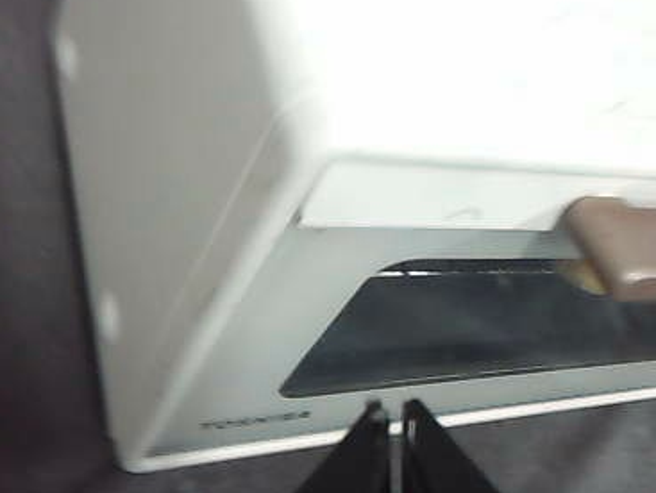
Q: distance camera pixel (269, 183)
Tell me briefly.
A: 6.8 in, roughly.
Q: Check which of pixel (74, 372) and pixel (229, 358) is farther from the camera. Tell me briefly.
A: pixel (74, 372)
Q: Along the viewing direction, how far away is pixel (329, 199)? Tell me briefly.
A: 6.9 in.
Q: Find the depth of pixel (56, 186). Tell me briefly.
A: 15.1 in from the camera.
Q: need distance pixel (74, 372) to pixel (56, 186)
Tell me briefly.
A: It comes to 3.7 in.
